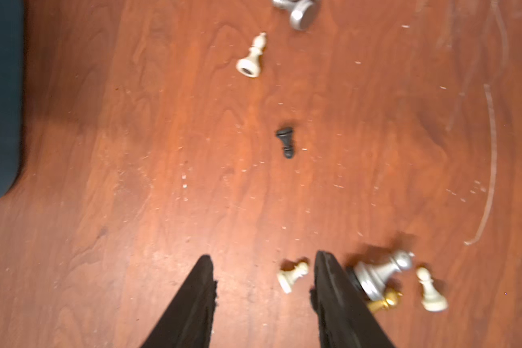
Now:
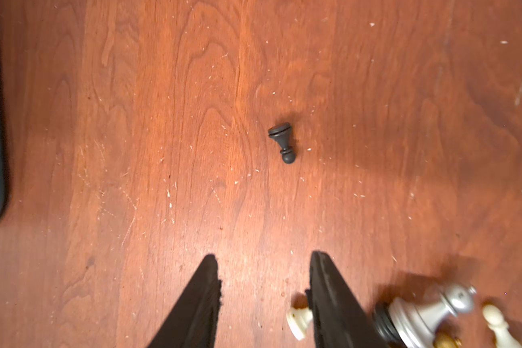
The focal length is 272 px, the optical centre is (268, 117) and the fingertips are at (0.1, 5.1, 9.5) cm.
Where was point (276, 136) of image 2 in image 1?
[281, 136]
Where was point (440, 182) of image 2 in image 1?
[396, 180]
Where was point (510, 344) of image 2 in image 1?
[432, 293]
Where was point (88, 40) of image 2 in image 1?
[121, 40]
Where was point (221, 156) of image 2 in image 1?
[233, 149]
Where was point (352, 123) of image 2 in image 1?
[337, 132]
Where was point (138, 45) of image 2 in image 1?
[168, 51]
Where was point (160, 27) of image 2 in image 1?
[190, 39]
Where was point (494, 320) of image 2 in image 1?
[424, 277]
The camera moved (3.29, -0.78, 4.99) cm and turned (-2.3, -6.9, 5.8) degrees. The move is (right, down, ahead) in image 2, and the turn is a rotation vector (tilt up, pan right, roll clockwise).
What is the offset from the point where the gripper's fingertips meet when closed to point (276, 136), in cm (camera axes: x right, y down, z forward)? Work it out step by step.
Match in image 1: (281, 136)
Lens distortion: small
With the camera's turn undone = (281, 136) rotated by (2.3, 6.9, -5.8) degrees = (315, 122)
Parallax in x = 315 − 276 = 39 px
Pixels from centre = 315 − 268 = 47 px
Depth = (focal length × move right − pixels from centre × move ahead) / parallax = (272 × 3.29 − 47 × 4.99) / 39 = (894.88 − 234.53) / 39 = 660.35 / 39 = 16.9 cm
Right of the camera = (x − centre x) × depth / focal length = (276 − 268) × 16.9 / 272 = 0.5 cm
Down from the camera = (y − centre y) × depth / focal length = (136 − 117) × 16.9 / 272 = 1.2 cm
From the fingertips = (right, down, depth) − fingertips = (0.5, 1.2, 16.9) − (0.1, 5.1, 9.5) = (0.4, -3.9, 7.4) cm
If I closed now, would that point be between the fingertips? no
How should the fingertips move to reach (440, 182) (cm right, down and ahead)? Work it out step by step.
Match in image 1: (396, 180)
Lens distortion: small, but non-square pixels can throw off triangulation
Estimated depth ≈ 15.1 cm
Right of the camera ≈ 9.6 cm
Down from the camera ≈ 3.4 cm
From the fingertips = (right, down, depth) − fingertips = (9.6, 3.4, 15.1) − (0.1, 5.1, 9.5) = (9.5, -1.7, 5.6) cm
If I closed now, would that point be between the fingertips? no
